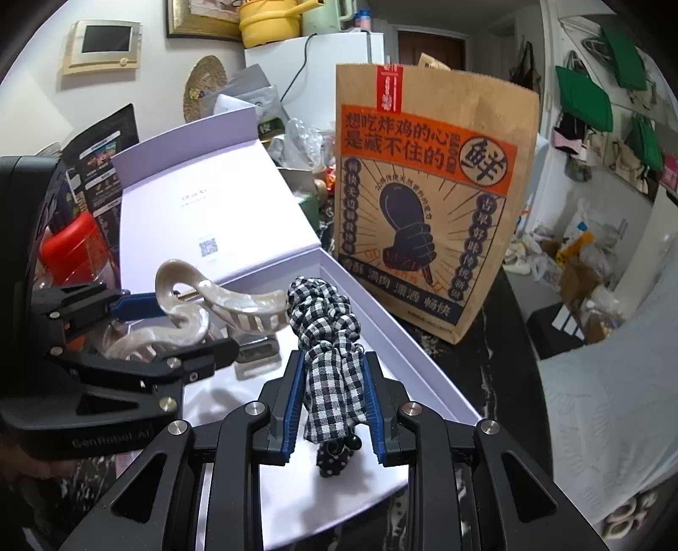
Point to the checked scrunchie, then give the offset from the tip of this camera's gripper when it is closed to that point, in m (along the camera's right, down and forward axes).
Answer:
(331, 339), offset (-0.002, -0.012, -0.004)

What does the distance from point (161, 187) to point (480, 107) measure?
36.0 centimetres

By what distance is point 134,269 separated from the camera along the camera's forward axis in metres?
0.223

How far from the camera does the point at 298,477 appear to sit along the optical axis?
0.512ft

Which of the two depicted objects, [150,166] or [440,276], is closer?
[440,276]

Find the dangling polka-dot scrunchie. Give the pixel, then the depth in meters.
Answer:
[335, 458], 0.148 meters

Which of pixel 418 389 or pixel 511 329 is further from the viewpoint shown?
pixel 511 329

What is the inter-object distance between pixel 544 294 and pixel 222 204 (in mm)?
1749

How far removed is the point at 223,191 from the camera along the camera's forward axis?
28.1cm

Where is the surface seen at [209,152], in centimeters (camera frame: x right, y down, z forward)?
(-18.3, -20.1, 31.3)

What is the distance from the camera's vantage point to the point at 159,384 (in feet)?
0.289

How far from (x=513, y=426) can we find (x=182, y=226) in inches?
15.40

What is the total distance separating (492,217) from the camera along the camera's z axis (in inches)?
6.01

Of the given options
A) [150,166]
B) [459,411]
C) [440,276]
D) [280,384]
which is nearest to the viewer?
[280,384]

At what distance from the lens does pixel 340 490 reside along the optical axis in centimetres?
14.8

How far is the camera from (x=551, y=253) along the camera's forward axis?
140.6 cm

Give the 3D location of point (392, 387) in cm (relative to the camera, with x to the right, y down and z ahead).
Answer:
(2.3, 3.8, 9.4)

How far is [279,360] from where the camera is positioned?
9.26 inches

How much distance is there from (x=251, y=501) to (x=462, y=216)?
198 millimetres
